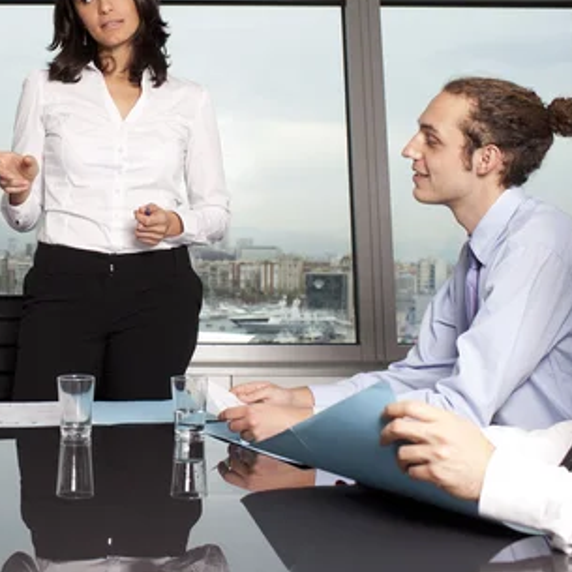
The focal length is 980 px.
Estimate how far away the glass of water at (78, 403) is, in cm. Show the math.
Edge pixels: (75, 373), (75, 441)
Real size ≈ 9.4 cm
Size in pixels = 441 - 373 = 68 px
Depth = focal length * real size / size in pixels = 980 * 9.4 / 68 = 135.5 cm
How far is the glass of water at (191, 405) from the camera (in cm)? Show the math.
Edge pixels: (189, 375), (189, 436)
Real size ≈ 8.6 cm
Size in pixels = 436 - 375 = 61 px
Depth = focal length * real size / size in pixels = 980 * 8.6 / 61 = 138.2 cm
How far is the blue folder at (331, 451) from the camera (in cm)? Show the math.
Edge pixels: (210, 425), (477, 508)
Real size ≈ 29.1 cm
Size in pixels = sqrt((477 - 210)^2 + (508 - 425)^2) = 280 px
Depth = focal length * real size / size in pixels = 980 * 29.1 / 280 = 101.8 cm
